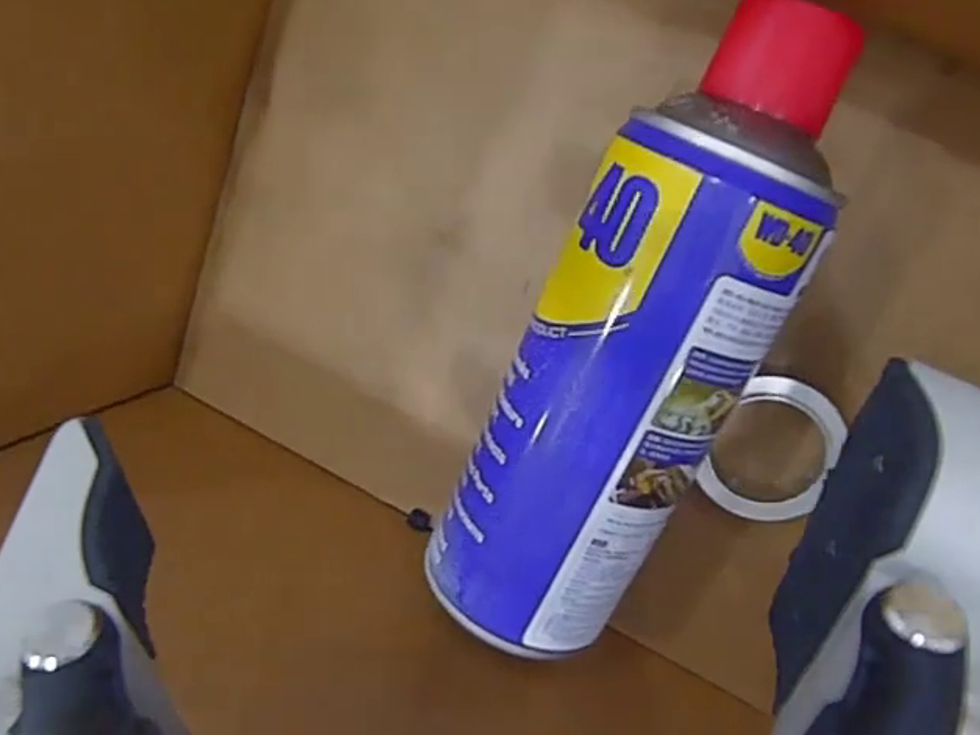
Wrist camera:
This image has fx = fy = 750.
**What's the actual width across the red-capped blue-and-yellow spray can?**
I'd estimate 6.1 centimeters.

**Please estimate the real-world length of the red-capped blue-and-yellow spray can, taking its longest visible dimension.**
It measures roughly 19.0 centimeters.

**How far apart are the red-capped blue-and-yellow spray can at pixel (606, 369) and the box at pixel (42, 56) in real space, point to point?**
Around 16.8 centimeters, point to point.

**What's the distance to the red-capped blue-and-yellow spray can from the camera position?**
It's about 19.2 centimeters away.

